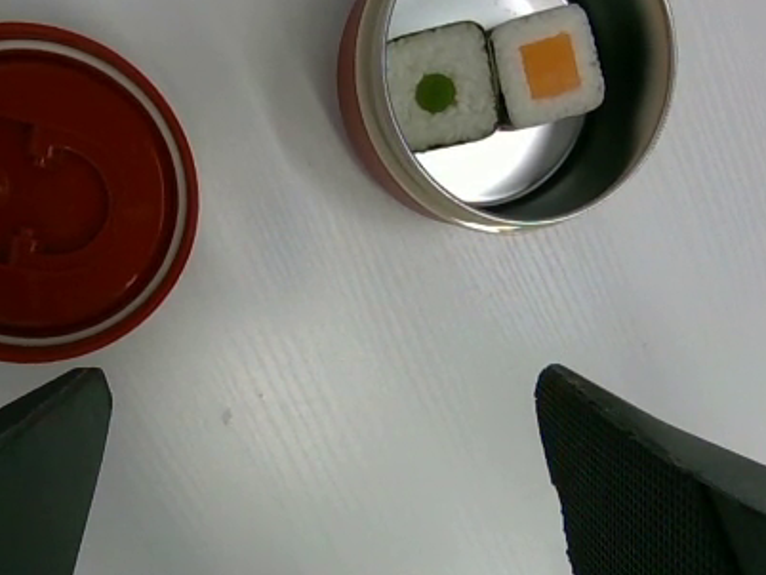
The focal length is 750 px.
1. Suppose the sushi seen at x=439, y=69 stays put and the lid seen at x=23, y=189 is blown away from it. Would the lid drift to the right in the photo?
no
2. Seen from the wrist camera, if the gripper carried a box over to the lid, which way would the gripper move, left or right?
left
